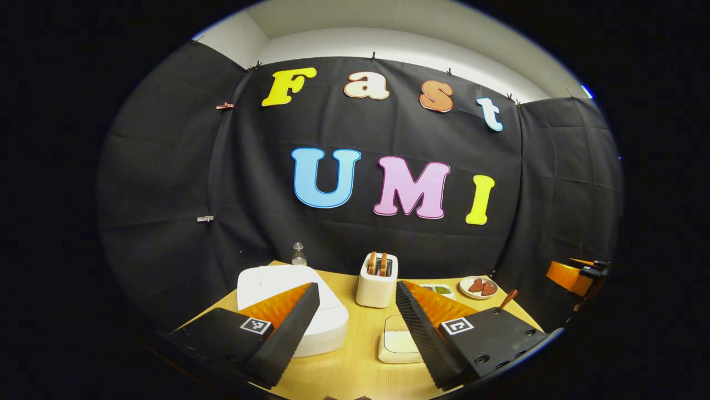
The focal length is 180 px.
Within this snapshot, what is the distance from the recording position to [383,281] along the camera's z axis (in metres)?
0.505

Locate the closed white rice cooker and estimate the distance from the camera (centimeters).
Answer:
(277, 281), 43.0 centimeters

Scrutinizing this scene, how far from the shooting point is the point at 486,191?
698 millimetres

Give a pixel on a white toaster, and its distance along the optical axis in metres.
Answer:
(376, 281), 0.508 metres

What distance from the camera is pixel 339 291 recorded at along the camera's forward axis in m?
0.629

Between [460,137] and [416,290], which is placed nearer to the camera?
[416,290]

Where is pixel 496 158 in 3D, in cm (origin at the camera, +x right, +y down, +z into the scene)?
(71.9, -26.3, 66.4)

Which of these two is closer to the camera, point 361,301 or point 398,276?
point 361,301

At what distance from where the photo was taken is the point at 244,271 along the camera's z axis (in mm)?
431

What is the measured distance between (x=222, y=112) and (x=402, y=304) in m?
1.238

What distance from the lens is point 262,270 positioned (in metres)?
0.460

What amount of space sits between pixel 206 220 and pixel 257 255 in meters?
0.373

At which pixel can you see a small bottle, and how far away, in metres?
(299,254), 0.682 metres

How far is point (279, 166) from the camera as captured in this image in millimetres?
814

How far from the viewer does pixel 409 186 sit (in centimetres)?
76.6

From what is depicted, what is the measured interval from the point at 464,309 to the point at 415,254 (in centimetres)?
76.1

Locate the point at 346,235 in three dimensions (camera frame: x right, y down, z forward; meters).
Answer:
(-0.043, 0.166, 0.811)

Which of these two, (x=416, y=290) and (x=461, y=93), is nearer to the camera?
(x=416, y=290)

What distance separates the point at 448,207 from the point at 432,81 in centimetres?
77.1

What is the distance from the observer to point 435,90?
0.679 m
